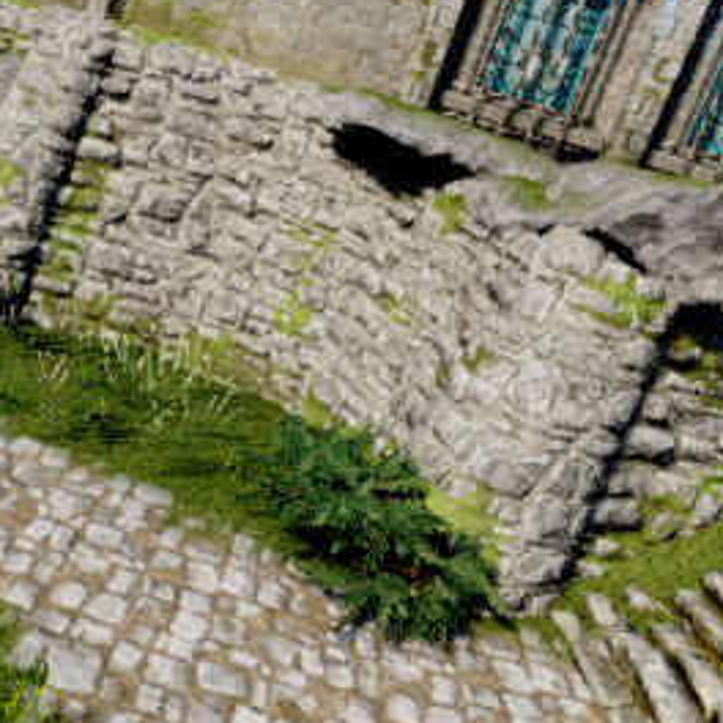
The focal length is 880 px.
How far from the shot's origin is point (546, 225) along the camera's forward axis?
384 inches

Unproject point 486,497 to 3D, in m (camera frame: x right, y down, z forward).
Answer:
(1.09, 1.31, 8.70)

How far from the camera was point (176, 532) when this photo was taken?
806 cm

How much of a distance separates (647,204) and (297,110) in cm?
573

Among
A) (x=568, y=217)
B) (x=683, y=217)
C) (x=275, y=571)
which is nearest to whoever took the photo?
(x=275, y=571)

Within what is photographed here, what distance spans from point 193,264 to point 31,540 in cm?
673

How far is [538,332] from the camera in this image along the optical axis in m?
8.90

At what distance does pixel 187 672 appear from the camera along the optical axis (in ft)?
21.0

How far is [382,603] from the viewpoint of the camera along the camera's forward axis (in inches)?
307

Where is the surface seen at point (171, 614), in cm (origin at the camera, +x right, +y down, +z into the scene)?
(-157, 209, 693)

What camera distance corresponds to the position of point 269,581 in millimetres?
7901

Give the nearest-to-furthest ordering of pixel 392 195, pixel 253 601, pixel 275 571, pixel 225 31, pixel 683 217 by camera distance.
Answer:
1. pixel 253 601
2. pixel 275 571
3. pixel 683 217
4. pixel 392 195
5. pixel 225 31

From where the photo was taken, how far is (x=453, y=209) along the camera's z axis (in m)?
11.4

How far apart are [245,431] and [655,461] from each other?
456 cm

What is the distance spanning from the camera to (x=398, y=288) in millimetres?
11624

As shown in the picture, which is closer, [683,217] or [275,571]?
[275,571]

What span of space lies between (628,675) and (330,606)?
257cm

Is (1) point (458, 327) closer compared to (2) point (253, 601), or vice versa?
(2) point (253, 601)

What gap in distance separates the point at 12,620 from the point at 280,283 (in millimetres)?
7377

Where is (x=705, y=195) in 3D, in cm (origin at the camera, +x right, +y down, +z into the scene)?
(286, -141, 857)

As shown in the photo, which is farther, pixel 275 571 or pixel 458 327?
pixel 458 327

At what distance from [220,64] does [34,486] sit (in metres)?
7.64

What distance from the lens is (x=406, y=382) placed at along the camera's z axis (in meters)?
11.0
